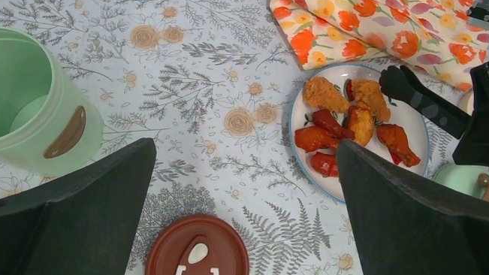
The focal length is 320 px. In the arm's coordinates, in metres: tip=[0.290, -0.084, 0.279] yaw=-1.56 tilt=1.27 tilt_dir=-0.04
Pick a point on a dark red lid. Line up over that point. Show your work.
Dark red lid: at (197, 229)
Spot straight below the gripper: (212, 201)
Gap right in the image ≈ -0.016 m
Gap up in the image ≈ -0.032 m
Image right, in the arm's axes = (cos(yaw), sin(yaw)) = (cos(-1.56), sin(-1.56)) = (0.011, -1.000)
Image up, in the arm's axes = (-sin(yaw), cos(yaw)) = (1.000, 0.011)
Move = gap right × image right + gap up × image up = -0.016 × (0.011, -1.000) + (-0.032) × (1.000, 0.011) = (-0.032, 0.016) m
Target = tip + move = (0.290, -0.084) + (-0.032, 0.016) = (0.258, -0.068) m
Distance to move = √((-0.032)² + 0.016²) = 0.036 m
Lined up before moving (within 0.02 m)? 0.036 ≥ 0.02, so no
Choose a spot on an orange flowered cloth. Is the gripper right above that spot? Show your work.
Orange flowered cloth: at (372, 0)
Spot straight below the gripper: (212, 201)
Gap right in the image ≈ 0.221 m
Gap up in the image ≈ 0.289 m
Image right, in the arm's axes = (cos(yaw), sin(yaw)) = (cos(-1.56), sin(-1.56)) = (0.011, -1.000)
Image up, in the arm's axes = (-sin(yaw), cos(yaw)) = (1.000, 0.011)
Move = gap right × image right + gap up × image up = 0.221 × (0.011, -1.000) + 0.289 × (1.000, 0.011) = (0.291, -0.218) m
Target = tip + move = (0.290, -0.084) + (0.291, -0.218) = (0.581, -0.302) m
Distance to move = √(0.291² + (-0.218)²) = 0.364 m
Lined up (within 0.02 m)? 0.364 ≥ 0.02, so no
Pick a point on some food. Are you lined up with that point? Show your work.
Food: at (323, 96)
Spot straight below the gripper: (212, 201)
Gap right in the image ≈ 0.139 m
Gap up in the image ≈ 0.135 m
Image right, in the arm's axes = (cos(yaw), sin(yaw)) = (cos(-1.56), sin(-1.56)) = (0.011, -1.000)
Image up, in the arm's axes = (-sin(yaw), cos(yaw)) = (1.000, 0.011)
Move = gap right × image right + gap up × image up = 0.139 × (0.011, -1.000) + 0.135 × (1.000, 0.011) = (0.137, -0.138) m
Target = tip + move = (0.290, -0.084) + (0.137, -0.138) = (0.427, -0.222) m
Distance to move = √(0.137² + (-0.138)²) = 0.194 m
Lined up (within 0.02 m)? 0.194 ≥ 0.02, so no
